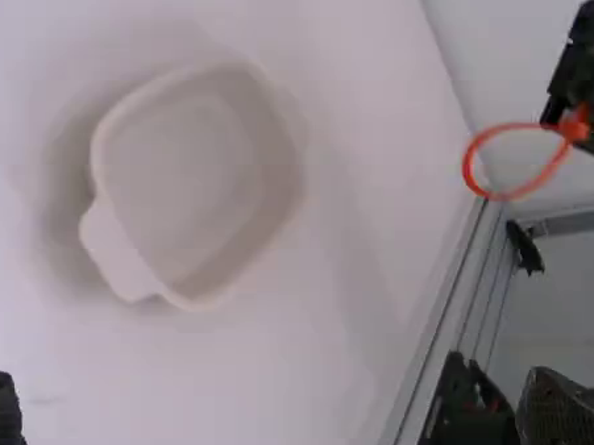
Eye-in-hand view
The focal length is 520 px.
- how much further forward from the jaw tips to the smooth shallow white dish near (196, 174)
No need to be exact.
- 29 cm
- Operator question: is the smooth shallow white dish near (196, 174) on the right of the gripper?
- Nope
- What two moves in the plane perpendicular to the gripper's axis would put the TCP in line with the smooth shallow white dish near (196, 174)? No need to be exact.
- Left: 5 cm; down: 7 cm
